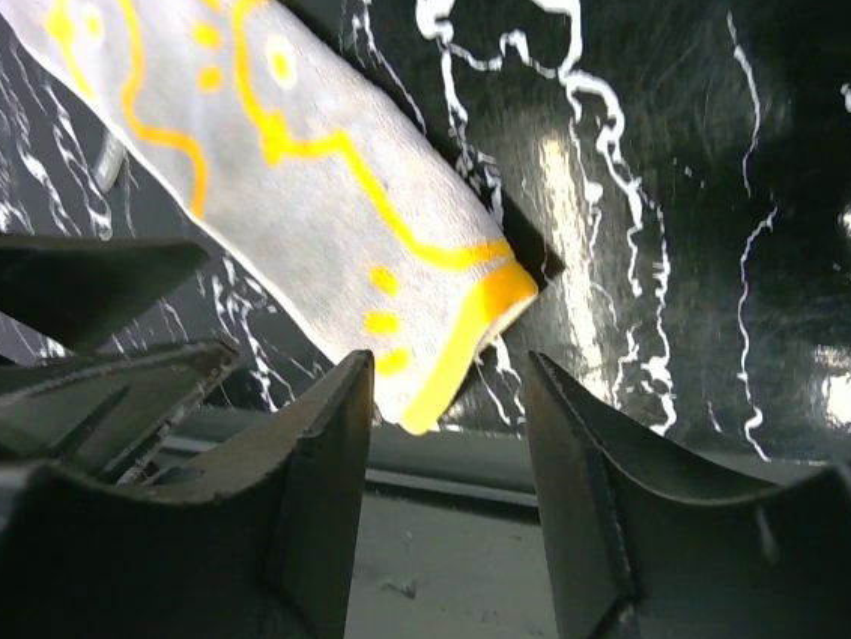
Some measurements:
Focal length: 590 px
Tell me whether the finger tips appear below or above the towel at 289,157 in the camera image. below
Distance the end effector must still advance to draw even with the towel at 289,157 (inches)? 5.5 in
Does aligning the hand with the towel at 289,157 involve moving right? nope
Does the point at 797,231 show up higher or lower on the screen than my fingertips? higher
